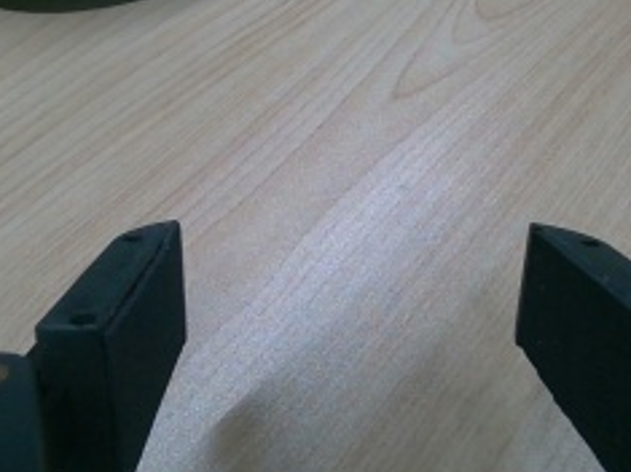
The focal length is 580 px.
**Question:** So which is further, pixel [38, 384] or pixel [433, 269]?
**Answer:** pixel [433, 269]

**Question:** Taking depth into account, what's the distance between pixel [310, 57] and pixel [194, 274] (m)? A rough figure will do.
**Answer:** 0.08 metres

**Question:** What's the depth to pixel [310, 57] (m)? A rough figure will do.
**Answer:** 0.18 metres

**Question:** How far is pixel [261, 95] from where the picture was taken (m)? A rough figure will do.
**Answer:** 0.17 metres

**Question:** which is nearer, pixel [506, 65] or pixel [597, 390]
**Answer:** pixel [597, 390]

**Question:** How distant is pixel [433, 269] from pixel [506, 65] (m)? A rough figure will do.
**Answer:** 0.08 metres

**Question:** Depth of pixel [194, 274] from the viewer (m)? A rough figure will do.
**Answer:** 0.14 metres

